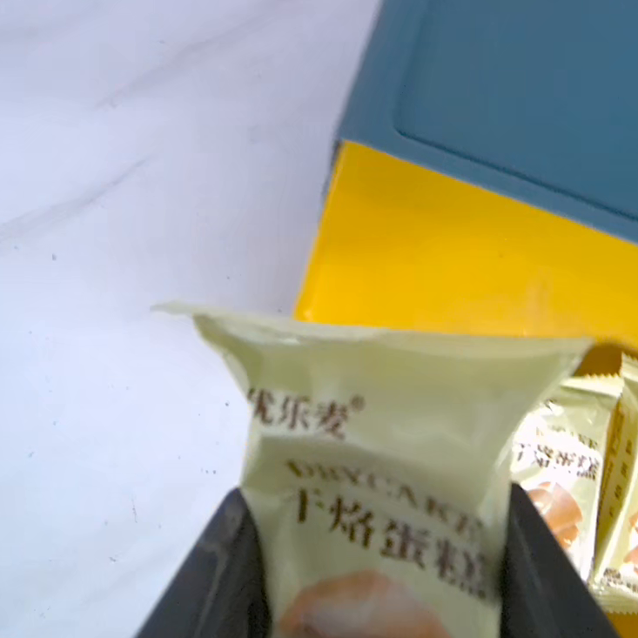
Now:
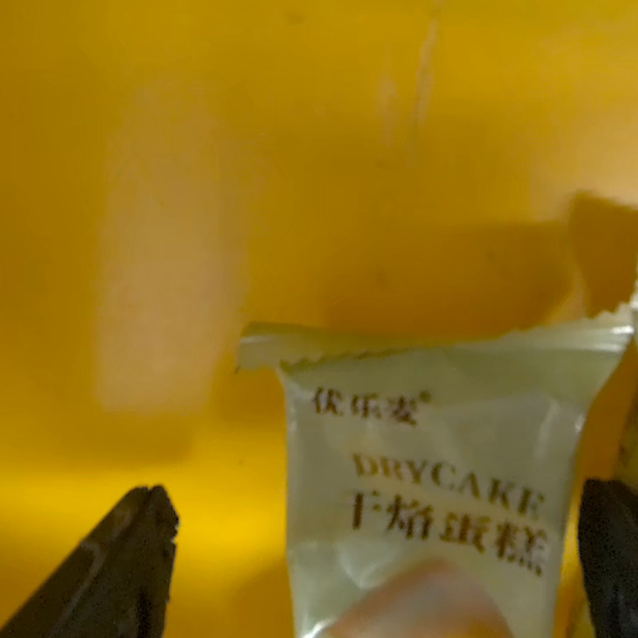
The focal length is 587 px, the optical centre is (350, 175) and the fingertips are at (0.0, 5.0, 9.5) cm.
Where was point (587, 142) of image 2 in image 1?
[602, 317]
